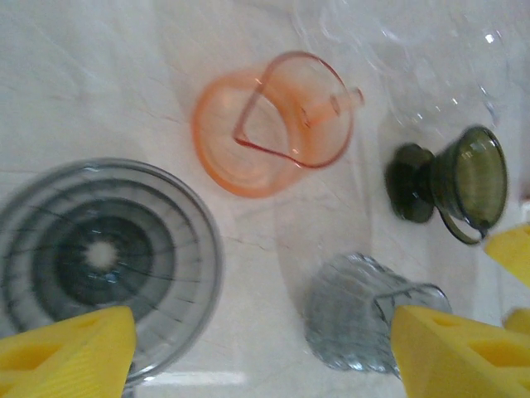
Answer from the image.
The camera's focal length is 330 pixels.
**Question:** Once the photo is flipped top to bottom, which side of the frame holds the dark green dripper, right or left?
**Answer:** right

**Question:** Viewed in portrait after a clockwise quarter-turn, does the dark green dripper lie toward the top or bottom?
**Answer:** bottom

